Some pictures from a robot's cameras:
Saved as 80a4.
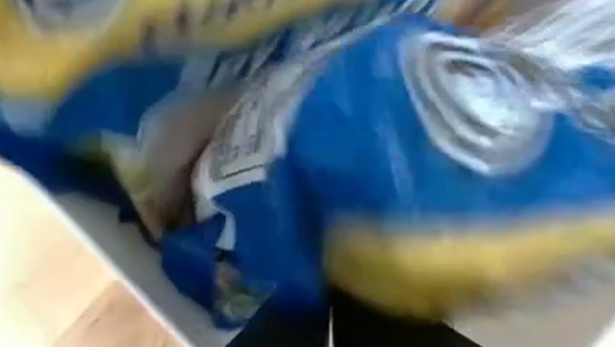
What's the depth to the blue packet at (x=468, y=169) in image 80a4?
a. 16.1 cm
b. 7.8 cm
b.

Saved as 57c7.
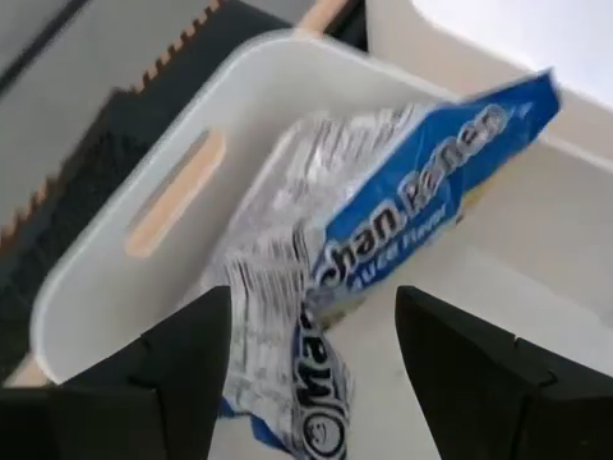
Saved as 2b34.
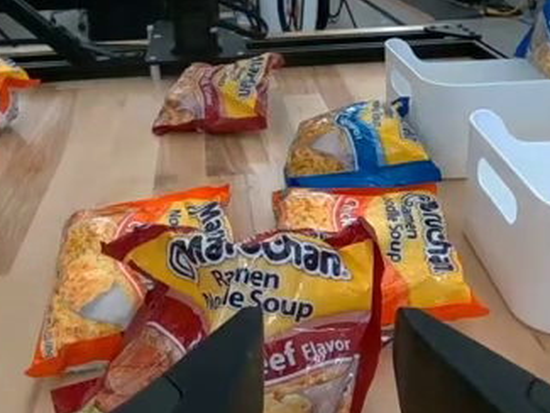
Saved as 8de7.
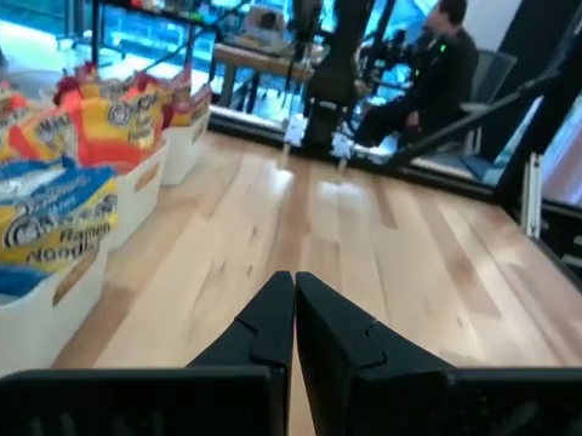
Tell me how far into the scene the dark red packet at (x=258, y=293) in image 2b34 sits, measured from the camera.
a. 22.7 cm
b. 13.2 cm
a.

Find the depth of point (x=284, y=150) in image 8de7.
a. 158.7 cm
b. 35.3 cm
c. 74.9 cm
c.

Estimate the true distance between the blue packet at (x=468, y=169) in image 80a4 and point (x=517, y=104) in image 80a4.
1.4 cm

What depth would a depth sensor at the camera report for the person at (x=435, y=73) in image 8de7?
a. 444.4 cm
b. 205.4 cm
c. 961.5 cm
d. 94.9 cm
b.

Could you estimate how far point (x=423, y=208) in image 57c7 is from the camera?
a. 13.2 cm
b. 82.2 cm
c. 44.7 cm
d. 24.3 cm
a.

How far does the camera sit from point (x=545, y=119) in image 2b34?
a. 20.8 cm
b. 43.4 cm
b.

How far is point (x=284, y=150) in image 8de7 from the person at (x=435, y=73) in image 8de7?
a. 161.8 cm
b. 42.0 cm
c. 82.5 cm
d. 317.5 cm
a.

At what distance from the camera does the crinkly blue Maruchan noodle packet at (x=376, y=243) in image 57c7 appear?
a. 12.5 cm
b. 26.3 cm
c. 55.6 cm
a.

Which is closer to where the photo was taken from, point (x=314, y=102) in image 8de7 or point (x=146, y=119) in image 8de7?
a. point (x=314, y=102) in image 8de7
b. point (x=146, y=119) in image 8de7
b.

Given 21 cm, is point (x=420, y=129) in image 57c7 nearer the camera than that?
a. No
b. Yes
b.

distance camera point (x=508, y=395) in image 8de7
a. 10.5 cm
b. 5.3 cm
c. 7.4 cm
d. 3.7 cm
d.

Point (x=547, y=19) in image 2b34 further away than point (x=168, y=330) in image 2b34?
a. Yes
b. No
a.

